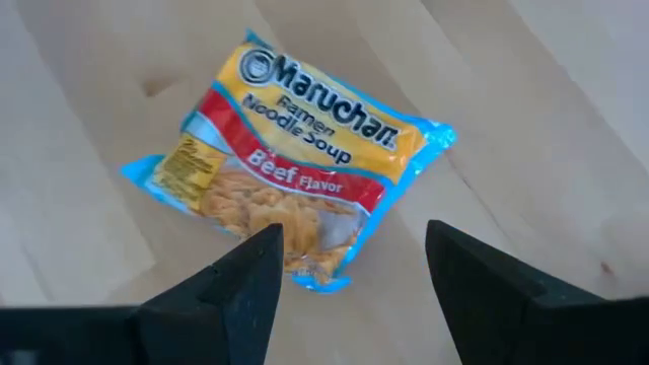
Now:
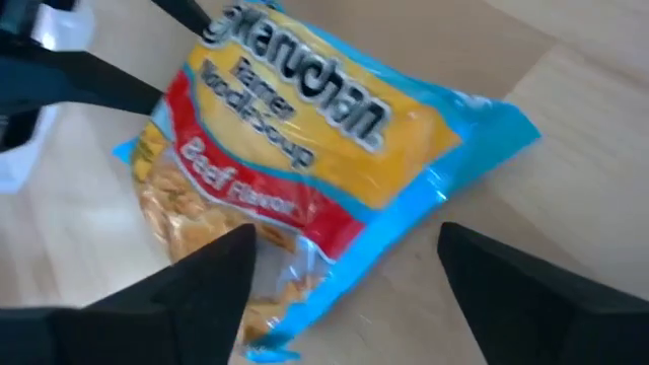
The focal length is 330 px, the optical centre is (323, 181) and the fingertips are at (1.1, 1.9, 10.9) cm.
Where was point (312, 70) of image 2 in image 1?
[343, 107]
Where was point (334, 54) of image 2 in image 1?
[356, 98]
